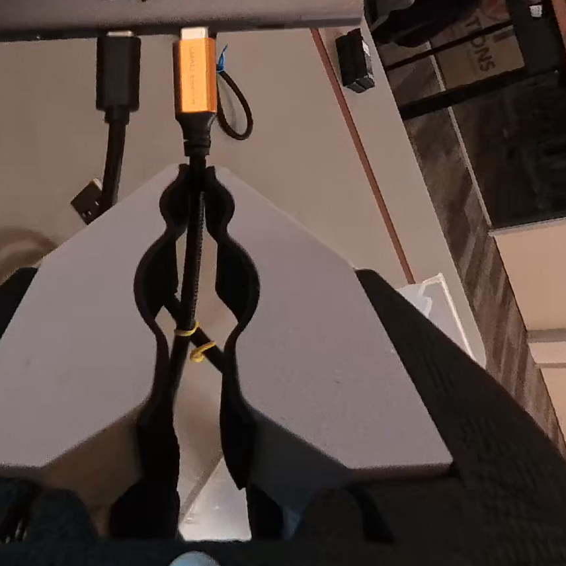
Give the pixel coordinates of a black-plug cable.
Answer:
(118, 79)

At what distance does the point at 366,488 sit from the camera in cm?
6.9

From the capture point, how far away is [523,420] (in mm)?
79

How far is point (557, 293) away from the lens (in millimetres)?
4376

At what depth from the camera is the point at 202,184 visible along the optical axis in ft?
0.419

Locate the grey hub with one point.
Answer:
(156, 0)

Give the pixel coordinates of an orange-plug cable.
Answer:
[196, 77]

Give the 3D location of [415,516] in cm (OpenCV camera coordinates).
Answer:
(1.4, 2.5, 6.6)

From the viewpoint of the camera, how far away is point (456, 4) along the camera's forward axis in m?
1.943

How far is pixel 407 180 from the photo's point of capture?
696mm

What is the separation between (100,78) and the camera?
13.6cm

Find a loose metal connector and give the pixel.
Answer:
(88, 198)

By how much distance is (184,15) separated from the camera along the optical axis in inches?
5.34
